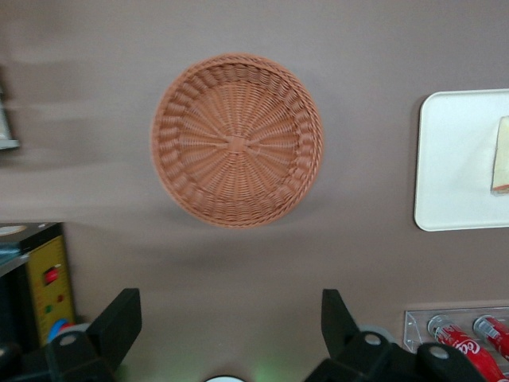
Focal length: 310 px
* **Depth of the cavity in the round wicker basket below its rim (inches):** 1.9 inches
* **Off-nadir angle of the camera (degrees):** 11°
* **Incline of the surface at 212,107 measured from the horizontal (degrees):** 3°
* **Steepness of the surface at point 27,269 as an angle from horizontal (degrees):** 88°
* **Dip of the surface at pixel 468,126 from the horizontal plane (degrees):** 0°
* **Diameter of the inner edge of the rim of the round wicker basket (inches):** 10.7 inches
